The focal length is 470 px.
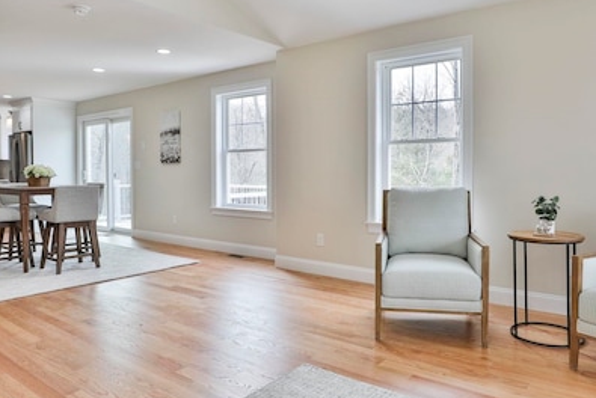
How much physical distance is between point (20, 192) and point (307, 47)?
3.05 metres

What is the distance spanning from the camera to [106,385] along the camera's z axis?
2304 millimetres

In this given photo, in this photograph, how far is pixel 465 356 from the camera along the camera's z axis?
102 inches

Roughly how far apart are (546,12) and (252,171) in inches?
139

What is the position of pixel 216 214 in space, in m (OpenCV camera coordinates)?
(-1.03, 0.20, 6.05)

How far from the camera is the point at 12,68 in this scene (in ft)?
18.4

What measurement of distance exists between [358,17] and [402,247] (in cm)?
198

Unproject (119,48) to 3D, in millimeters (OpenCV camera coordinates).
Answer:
(-1772, -1503, 4749)

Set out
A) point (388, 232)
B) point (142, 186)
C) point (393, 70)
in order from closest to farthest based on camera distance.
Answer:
point (388, 232), point (393, 70), point (142, 186)

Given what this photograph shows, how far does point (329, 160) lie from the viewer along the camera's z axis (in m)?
4.48

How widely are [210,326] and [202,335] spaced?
0.17 meters

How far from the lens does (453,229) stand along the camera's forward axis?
10.7 feet

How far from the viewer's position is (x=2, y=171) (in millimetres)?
10620

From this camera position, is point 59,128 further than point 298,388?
Yes

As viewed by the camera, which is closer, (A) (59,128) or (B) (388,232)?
(B) (388,232)

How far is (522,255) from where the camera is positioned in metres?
3.42

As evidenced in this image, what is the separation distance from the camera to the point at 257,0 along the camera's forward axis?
4.01 meters

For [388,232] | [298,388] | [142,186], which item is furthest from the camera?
[142,186]

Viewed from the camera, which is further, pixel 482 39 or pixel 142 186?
pixel 142 186

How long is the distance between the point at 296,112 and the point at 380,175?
113cm

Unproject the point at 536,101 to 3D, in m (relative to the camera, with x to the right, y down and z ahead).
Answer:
(1.70, -0.69, 3.30)

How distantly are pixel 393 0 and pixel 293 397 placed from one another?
9.65ft

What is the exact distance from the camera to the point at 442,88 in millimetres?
3841
